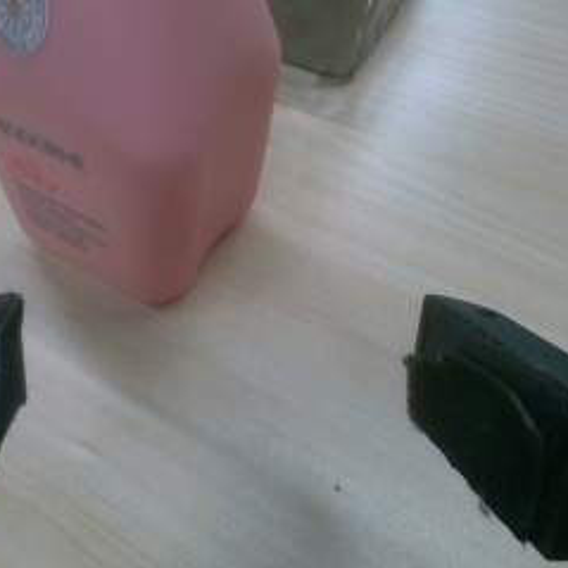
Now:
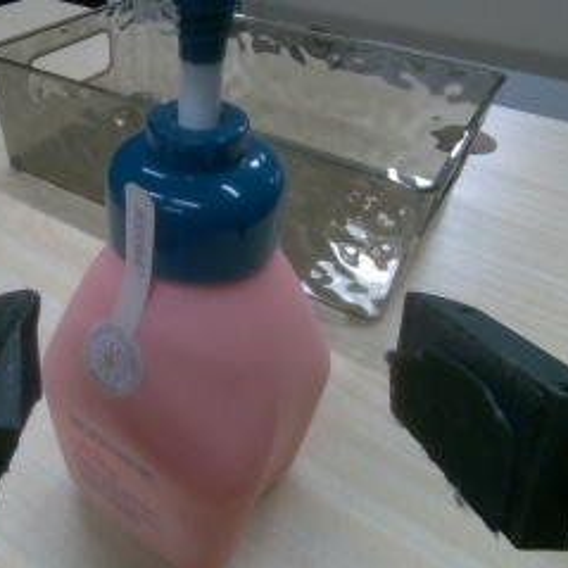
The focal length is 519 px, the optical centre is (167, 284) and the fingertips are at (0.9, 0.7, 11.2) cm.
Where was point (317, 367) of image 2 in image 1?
[263, 46]
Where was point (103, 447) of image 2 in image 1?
[33, 149]
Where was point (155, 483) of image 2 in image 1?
[88, 170]
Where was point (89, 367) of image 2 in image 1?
out of view
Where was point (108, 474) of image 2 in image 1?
[47, 191]
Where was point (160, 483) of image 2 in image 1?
[92, 166]
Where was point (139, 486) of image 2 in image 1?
[75, 186]
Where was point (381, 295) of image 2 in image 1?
[352, 49]
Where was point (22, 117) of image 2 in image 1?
out of view
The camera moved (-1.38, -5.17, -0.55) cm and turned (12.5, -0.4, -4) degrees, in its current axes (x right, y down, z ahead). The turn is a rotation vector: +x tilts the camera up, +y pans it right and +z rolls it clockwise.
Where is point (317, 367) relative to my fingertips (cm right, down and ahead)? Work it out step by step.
Same point in image 1: (263, 46)
Lens distortion: small
With the camera's turn undone = (263, 46) rotated by (-12.5, 0.4, 4) degrees = (271, 179)
Shift in y = 179 - 367 = -188 px
Pixels from centre = 179 - 284 = -105 px
Depth = (focal length × move down - pixels from centre × move ahead) / shift = (519 × (-5.17) - (-105) × (-0.55)) / (-188) = (-2683.23 - 57.75) / (-188) = -2740.98 / (-188) = 14.6 cm
Right of the camera = (x - centre x) × depth / focal length = (317 - 167) × 14.6 / 519 = 4.2 cm
Down from the camera = (y - centre y) × depth / focal length = (367 - 284) × 14.6 / 519 = 2.3 cm
From the fingertips = (right, down, depth) - fingertips = (4.2, 2.3, 14.6) - (0.9, 0.7, 11.2) = (3.3, 1.6, 3.4) cm
Is that point where the fingertips would close? no
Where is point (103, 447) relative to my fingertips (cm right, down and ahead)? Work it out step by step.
Same point in image 1: (33, 149)
Lens distortion: small
With the camera's turn undone = (33, 149) rotated by (-12.5, 0.4, 4) degrees = (47, 257)
Shift in y = 257 - 447 = -190 px
Pixels from centre = 257 - 284 = -27 px
Depth = (focal length × move down - pixels from centre × move ahead) / shift = (519 × (-5.17) - (-27) × (-0.55)) / (-190) = (-2683.23 - 14.85) / (-190) = -2698.08 / (-190) = 14.2 cm
Right of the camera = (x - centre x) × depth / focal length = (103 - 167) × 14.2 / 519 = -1.8 cm
Down from the camera = (y - centre y) × depth / focal length = (447 - 284) × 14.2 / 519 = 4.5 cm
From the fingertips = (right, down, depth) - fingertips = (-1.8, 4.5, 14.2) - (0.9, 0.7, 11.2) = (-2.7, 3.8, 3.0) cm
Is that point where the fingertips would close? no
